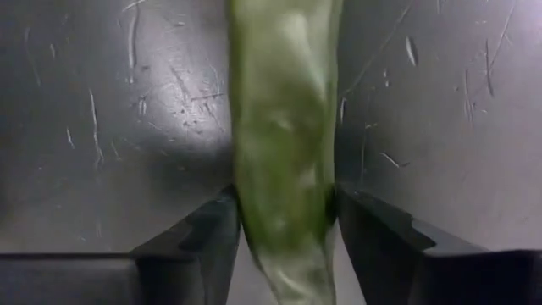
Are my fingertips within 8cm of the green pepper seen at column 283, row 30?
yep
